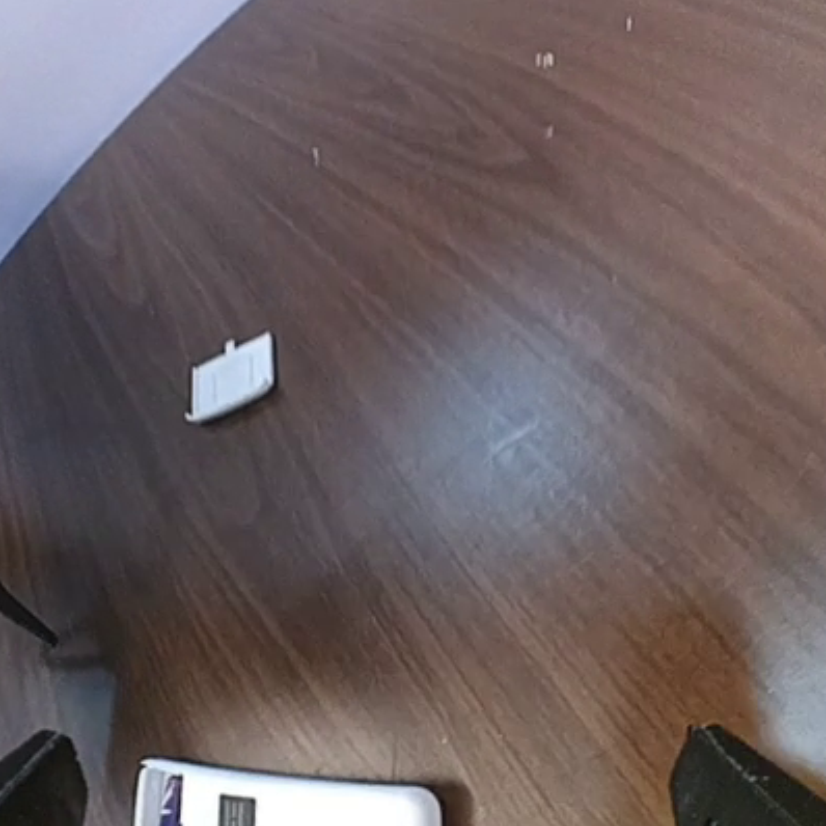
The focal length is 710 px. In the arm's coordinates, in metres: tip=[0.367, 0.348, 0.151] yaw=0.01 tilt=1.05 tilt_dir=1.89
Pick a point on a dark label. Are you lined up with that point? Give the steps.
Dark label: at (237, 810)
Spot straight below the gripper: (584, 780)
Gap right in the picture: about -0.121 m
Gap up in the picture: about -0.007 m
Picture right, in the arm's axes = (cos(yaw), sin(yaw)) = (cos(0.01), sin(0.01)) = (1.000, 0.010)
Picture up, in the arm's axes = (-sin(yaw), cos(yaw)) = (-0.010, 1.000)
Move = gap right * picture right + gap up * picture up = -0.121 * (1.000, 0.010) + (-0.007) * (-0.010, 1.000) = (-0.121, -0.008) m
New position = tip + move = (0.367, 0.348) + (-0.121, -0.008) = (0.246, 0.340) m
Length of the move = sqrt((-0.121)^2 + (-0.008)^2) = 0.121 m
Lined up (within 0.02 m)? 0.121 >= 0.02, so no
